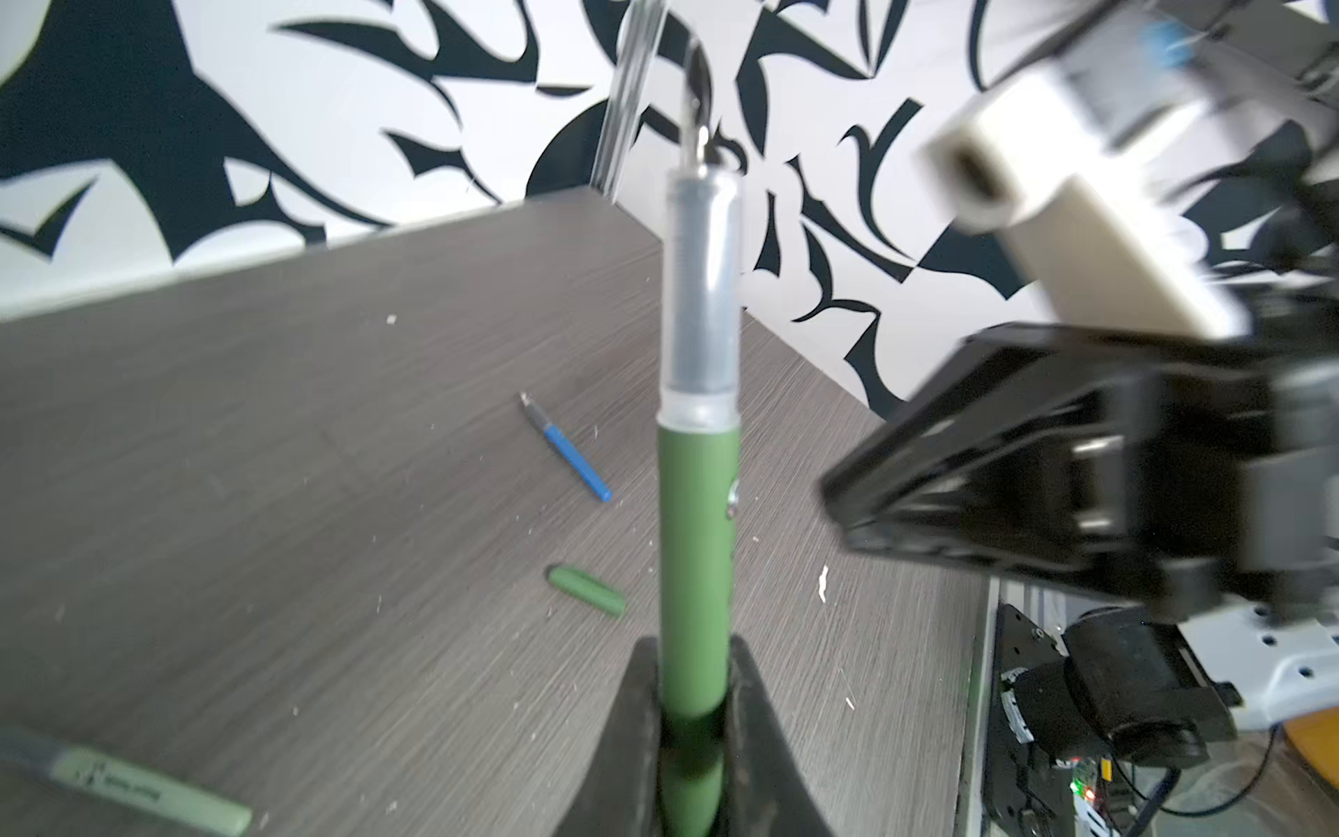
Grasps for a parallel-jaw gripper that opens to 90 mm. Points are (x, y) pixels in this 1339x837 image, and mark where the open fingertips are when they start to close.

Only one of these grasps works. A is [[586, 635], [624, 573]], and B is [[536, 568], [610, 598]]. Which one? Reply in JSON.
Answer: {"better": "A", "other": "finger_hits_object"}

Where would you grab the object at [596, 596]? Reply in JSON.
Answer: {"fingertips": [[570, 626], [604, 558]]}

